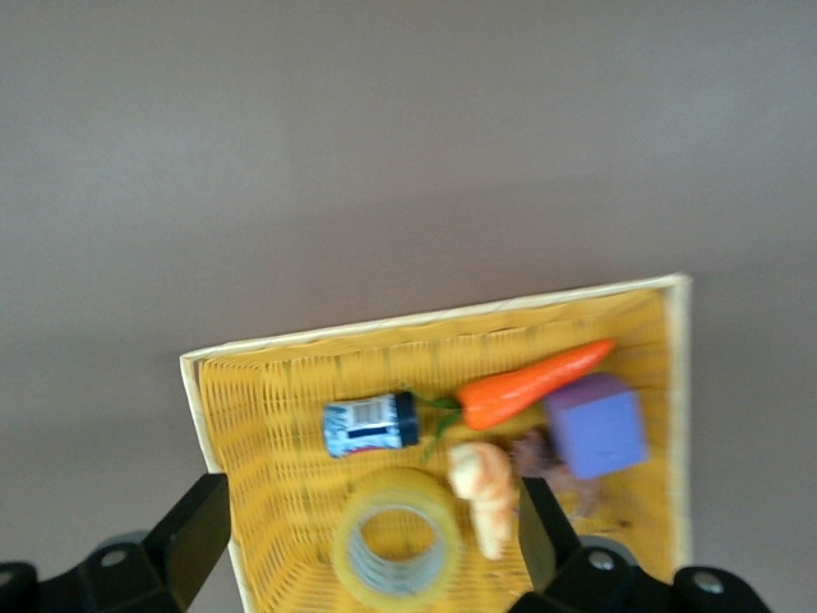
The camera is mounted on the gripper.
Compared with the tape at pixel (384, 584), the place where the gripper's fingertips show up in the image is higher.
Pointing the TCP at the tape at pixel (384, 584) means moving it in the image down.
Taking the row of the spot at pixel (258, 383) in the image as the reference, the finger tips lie below it.
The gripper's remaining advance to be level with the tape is 245 mm.
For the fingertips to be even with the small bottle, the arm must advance 236 mm.
